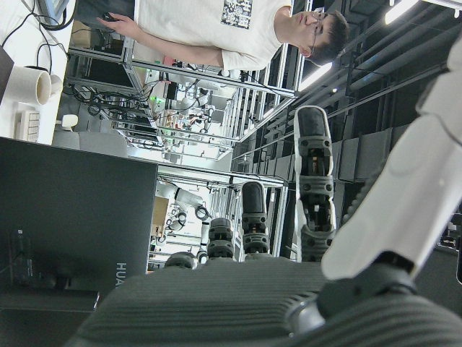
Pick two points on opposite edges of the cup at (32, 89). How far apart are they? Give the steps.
True size ≈ 8.9 cm
Edges: (30, 103), (37, 68)
Size in pixels = √((37 - 30)² + (103 - 68)²) = 36 px
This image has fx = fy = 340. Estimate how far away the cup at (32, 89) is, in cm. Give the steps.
Distance from the camera = focal length · true size / size in pixels = 340 · 8.9 / 36 = 84.1 cm
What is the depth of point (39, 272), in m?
0.677
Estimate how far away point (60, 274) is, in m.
0.677
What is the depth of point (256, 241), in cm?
21.4
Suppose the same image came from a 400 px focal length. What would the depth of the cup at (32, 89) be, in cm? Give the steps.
Distance from the camera = focal length · true size / size in pixels = 400 · 8.9 / 36 = 98.9 cm
